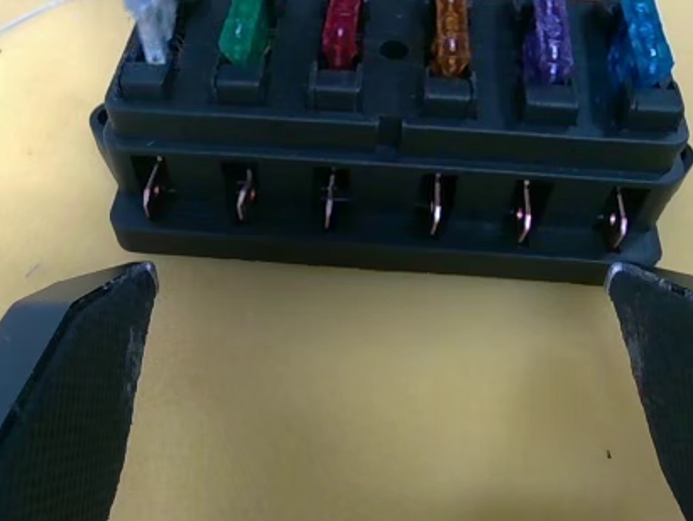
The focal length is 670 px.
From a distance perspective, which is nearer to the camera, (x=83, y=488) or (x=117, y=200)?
(x=83, y=488)

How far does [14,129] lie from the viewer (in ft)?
0.463

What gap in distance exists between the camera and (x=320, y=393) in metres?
0.111

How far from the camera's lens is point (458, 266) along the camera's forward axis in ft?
0.401

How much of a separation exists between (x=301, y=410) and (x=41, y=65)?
104mm

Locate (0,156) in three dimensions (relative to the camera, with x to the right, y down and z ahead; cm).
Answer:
(-7.3, -2.2, 13.7)

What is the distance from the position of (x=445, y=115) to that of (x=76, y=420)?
0.231 ft

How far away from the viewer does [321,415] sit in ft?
0.355

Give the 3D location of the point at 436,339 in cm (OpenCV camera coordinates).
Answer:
(1.5, 1.4, 11.8)

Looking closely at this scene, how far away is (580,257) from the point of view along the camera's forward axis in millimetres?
119

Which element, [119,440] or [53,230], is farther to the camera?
[53,230]

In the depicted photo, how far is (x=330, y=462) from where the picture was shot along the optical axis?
10.4cm

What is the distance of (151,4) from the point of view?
0.102 metres

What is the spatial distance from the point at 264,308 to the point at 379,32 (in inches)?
2.09

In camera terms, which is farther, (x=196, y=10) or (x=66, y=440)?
(x=196, y=10)

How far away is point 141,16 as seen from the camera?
103 millimetres

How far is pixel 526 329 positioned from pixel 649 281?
30 mm

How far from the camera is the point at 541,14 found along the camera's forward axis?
0.113 meters

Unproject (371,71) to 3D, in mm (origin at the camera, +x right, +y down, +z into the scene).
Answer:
(4, -32, 113)

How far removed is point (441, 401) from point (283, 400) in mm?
26

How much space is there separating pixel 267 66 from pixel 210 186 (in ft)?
0.076
